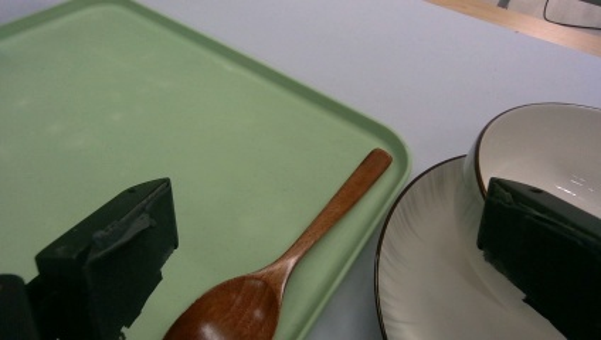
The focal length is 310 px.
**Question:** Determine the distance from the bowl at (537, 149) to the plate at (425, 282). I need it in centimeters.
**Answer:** About 9.4 cm apart.

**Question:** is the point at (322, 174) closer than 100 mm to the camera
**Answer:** no

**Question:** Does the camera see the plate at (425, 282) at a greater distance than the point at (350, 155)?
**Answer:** no

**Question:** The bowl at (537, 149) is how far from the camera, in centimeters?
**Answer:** It's 16.4 cm away.

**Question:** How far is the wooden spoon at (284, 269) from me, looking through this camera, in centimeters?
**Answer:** The wooden spoon at (284, 269) sits about 16.2 cm away.

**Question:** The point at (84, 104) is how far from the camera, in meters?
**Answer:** About 0.241 m from the camera.

